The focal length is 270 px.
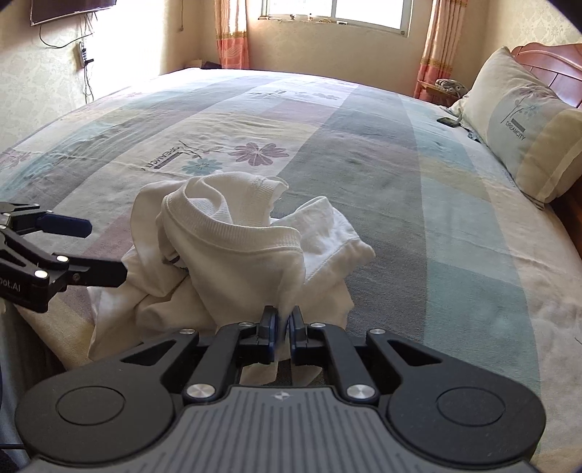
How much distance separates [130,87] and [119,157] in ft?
3.55

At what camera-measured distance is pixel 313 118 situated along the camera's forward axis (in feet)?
2.12

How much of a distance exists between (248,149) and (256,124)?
0.487 feet

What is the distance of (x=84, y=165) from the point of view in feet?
1.48

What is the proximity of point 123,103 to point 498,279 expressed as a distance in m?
1.24

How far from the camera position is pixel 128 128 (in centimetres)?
59.7

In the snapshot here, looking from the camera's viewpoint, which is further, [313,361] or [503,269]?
[503,269]

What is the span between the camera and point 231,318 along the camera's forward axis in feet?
0.49

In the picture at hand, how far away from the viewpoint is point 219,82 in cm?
104.0

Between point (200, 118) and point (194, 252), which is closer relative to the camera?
point (194, 252)

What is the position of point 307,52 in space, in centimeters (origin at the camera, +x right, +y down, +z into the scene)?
(22.8, -181.0, 200.2)

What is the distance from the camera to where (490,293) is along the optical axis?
0.870 ft

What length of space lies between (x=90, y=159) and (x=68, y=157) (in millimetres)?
112

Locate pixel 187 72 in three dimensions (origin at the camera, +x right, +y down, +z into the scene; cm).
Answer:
(-61.3, -114.6, 139.3)

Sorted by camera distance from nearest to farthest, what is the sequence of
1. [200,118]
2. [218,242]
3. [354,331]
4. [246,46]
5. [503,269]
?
[218,242], [354,331], [503,269], [200,118], [246,46]

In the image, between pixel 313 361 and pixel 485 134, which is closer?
pixel 313 361

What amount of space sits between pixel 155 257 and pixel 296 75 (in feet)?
4.92

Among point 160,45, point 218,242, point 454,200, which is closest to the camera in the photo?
point 218,242

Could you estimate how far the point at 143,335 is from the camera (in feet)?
0.56

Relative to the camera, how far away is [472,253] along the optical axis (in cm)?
31.7

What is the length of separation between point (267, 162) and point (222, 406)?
445 millimetres

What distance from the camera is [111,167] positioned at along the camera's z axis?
1.439ft

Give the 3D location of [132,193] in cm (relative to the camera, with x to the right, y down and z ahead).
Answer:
(-23.9, -8.9, 37.7)
